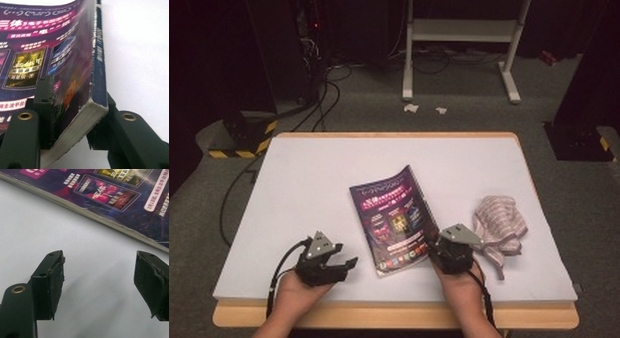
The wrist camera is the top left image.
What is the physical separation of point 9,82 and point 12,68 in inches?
0.80

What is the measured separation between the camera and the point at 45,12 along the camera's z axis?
0.812 ft

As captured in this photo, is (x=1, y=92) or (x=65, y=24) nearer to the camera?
(x=1, y=92)

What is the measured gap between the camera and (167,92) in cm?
17.7

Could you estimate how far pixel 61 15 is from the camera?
9.54 inches

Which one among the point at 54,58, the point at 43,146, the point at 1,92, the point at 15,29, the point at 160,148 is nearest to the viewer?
the point at 160,148

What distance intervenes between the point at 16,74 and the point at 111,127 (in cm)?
12.8

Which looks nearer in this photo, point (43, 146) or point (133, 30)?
point (43, 146)

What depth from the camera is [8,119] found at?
0.135m

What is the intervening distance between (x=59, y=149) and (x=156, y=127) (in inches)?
3.85

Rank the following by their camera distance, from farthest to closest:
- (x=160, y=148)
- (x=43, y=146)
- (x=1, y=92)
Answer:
1. (x=1, y=92)
2. (x=43, y=146)
3. (x=160, y=148)

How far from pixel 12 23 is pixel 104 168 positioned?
210 mm

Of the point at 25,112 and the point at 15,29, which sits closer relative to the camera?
the point at 25,112

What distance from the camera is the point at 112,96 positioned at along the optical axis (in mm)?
169

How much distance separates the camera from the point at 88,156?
0.130 meters

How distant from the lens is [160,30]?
0.244 meters

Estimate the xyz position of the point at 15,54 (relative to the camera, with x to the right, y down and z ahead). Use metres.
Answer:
(-0.081, -0.035, 0.190)

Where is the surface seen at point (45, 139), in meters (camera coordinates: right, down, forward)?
(-0.019, 0.027, 0.082)

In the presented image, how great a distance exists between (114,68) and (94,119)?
13.3cm

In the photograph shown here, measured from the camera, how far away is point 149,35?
23.5cm

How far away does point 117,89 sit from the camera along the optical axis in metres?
0.175

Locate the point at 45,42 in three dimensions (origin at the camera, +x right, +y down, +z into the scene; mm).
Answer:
(-49, -53, 207)

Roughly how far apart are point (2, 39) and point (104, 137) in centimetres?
18.8
